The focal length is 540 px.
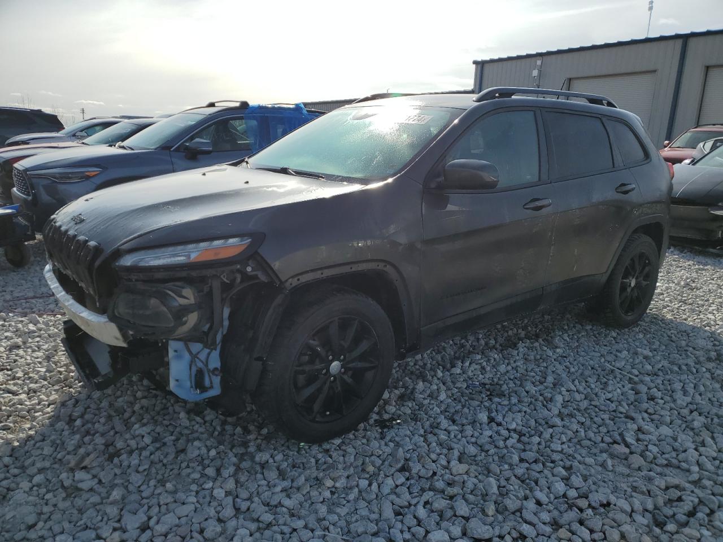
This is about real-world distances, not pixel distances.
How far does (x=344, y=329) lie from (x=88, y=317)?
49.1 inches

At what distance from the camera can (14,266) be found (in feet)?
20.7

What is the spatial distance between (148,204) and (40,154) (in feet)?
16.1

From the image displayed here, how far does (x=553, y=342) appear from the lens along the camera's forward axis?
14.5ft

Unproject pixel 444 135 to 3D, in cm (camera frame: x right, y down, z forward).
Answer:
(49, -79, 315)

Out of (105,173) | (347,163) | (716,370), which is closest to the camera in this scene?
(347,163)

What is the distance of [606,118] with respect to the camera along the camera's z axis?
4.30 m

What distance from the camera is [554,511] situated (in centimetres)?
248

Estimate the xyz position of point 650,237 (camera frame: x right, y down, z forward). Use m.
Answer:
(2.57, -0.30, 4.77)

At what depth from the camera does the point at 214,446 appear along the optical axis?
289 cm

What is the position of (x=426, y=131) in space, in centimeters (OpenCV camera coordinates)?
(39, -84, 323)

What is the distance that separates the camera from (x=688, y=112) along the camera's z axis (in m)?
17.5

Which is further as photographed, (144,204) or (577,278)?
(577,278)

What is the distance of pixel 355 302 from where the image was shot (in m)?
2.75

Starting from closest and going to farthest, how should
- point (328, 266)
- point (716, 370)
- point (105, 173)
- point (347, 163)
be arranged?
1. point (328, 266)
2. point (347, 163)
3. point (716, 370)
4. point (105, 173)

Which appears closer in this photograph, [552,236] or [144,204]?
[144,204]

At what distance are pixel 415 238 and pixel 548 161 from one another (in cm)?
140

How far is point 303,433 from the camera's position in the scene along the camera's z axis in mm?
2754

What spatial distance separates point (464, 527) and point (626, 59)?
20605 mm

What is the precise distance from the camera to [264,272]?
245 cm

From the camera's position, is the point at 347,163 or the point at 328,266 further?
the point at 347,163

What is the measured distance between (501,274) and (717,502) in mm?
1617

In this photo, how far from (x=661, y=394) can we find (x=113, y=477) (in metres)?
3.39
